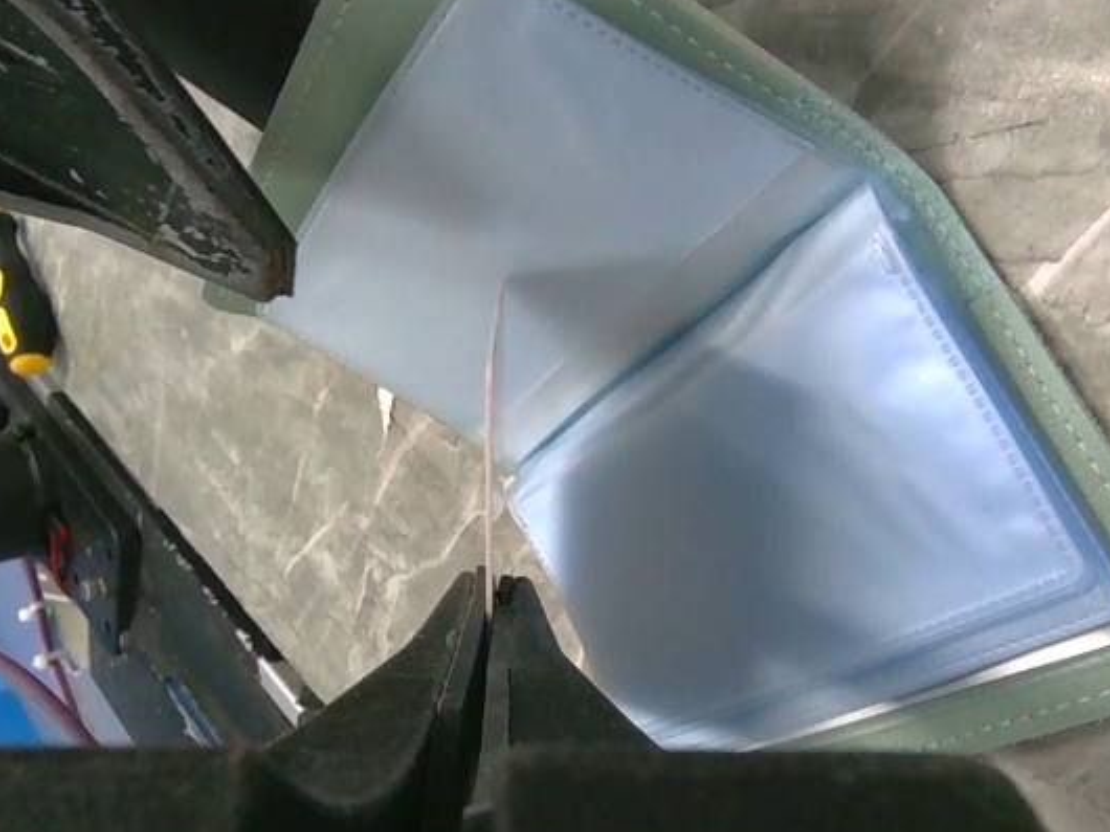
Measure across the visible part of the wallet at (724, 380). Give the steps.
Physical size ~ 9.9 cm
Edge pixels: (538, 553), (934, 187)
Size in the image = sqrt((934 - 538)**2 + (553 - 187)**2) = 539 px
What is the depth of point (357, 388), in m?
0.250
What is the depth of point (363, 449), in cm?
25.2
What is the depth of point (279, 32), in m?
0.137
